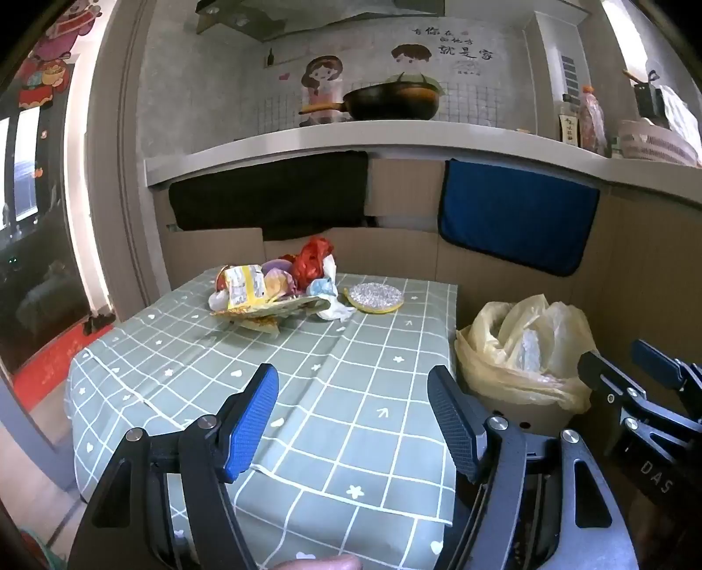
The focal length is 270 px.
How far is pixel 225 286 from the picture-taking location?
44.9 cm

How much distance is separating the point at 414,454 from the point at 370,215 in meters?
0.483

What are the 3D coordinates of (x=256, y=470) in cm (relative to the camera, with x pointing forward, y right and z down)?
(19.0, -8.3, 15.3)

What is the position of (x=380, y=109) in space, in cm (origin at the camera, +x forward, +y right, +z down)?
(63.4, 8.3, -53.3)

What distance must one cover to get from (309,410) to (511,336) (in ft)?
0.880

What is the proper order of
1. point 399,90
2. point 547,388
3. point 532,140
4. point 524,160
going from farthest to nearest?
point 399,90, point 524,160, point 532,140, point 547,388

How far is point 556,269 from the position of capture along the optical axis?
1.576ft

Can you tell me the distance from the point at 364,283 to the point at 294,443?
361 millimetres

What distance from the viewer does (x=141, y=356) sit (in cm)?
32.1

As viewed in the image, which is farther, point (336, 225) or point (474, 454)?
point (336, 225)

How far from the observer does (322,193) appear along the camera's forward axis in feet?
1.853

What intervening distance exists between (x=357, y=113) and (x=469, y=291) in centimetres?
60.3

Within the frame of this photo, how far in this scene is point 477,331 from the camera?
0.356m

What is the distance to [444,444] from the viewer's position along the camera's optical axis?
22.5 centimetres

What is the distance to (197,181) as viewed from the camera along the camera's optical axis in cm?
64.1

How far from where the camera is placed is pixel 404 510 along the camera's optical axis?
0.529 feet

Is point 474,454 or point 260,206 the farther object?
point 260,206

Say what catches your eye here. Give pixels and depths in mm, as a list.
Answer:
- table (333,394): 288 mm
- round glittery coaster (373,298): 480 mm
